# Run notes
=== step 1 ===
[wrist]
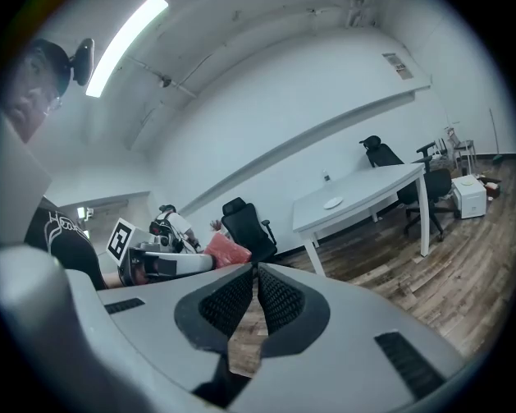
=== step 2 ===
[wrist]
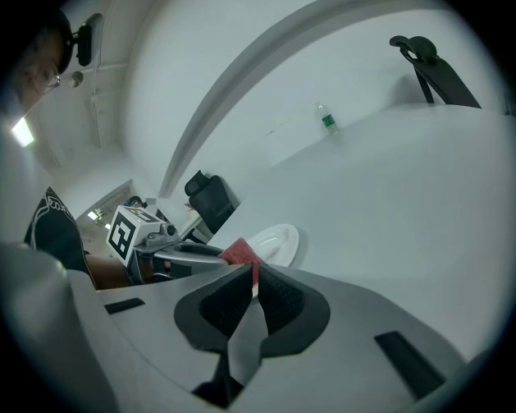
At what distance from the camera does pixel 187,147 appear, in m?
The distance between the camera and pixel 187,147 comes out to 1.17 metres.
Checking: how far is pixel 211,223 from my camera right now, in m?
Pixel 211,223 has a depth from the camera of 1.40 metres.
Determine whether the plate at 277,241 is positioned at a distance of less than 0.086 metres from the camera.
No.
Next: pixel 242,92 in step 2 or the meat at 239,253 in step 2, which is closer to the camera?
Depth-wise, of pixel 242,92 in step 2 and the meat at 239,253 in step 2, the nearer is the meat at 239,253 in step 2.
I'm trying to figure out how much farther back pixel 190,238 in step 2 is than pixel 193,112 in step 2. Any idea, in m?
Seen from the camera, pixel 190,238 in step 2 lies further off than pixel 193,112 in step 2 by about 0.41 metres.
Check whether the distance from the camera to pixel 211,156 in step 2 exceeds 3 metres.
No.
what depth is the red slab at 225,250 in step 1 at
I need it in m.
The red slab at 225,250 in step 1 appears at a camera distance of 0.17 metres.
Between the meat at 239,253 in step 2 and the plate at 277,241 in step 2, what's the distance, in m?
Taking depth into account, the meat at 239,253 in step 2 and the plate at 277,241 in step 2 are 0.08 metres apart.
